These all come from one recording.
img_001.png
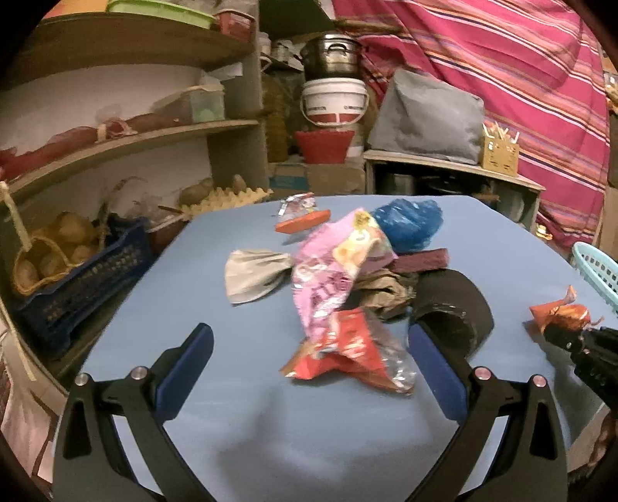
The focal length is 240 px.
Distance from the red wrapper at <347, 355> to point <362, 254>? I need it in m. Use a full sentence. Point <362, 254> and the red wrapper at <347, 355> are 0.082 metres apart.
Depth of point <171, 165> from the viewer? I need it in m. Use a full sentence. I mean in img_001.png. Point <171, 165> has a depth from the camera of 0.688 metres.
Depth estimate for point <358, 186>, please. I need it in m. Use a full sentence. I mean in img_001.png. Point <358, 186> sits 0.744 metres from the camera.
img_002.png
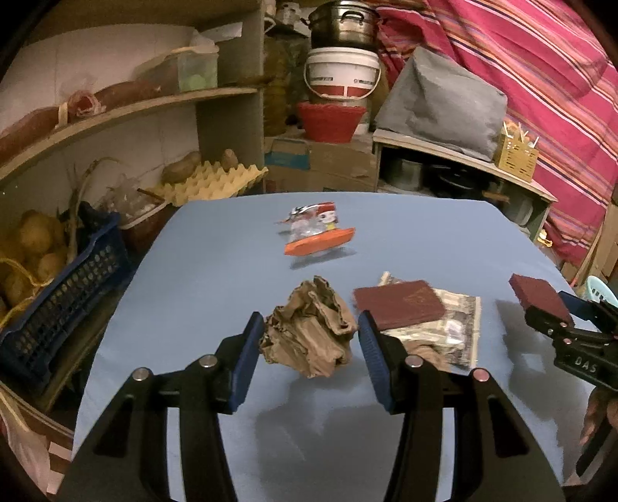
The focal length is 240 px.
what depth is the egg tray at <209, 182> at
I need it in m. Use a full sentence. Looking through the camera, the egg tray at <209, 182> is about 0.622 metres away.
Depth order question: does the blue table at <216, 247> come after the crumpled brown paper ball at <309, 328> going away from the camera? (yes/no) Yes.
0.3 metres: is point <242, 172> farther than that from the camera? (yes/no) Yes.
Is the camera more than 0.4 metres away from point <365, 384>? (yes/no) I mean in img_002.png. No.
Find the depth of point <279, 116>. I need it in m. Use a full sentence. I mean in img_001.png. From where the picture was taken, point <279, 116> is about 0.903 metres away.
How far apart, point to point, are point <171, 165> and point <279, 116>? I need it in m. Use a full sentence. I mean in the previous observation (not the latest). distance from point <171, 165> to point <279, 116> is roughly 0.500 metres
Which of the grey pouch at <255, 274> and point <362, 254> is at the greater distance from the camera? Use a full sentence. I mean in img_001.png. Out of the grey pouch at <255, 274> and point <362, 254>, the one further from the camera is the grey pouch at <255, 274>.
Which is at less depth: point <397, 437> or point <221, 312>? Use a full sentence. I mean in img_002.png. Checking point <397, 437> against point <221, 312>, the one with less depth is point <397, 437>.
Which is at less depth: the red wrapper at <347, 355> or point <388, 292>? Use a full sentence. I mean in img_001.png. Measured from the camera, the closer of the red wrapper at <347, 355> and point <388, 292> is the red wrapper at <347, 355>.
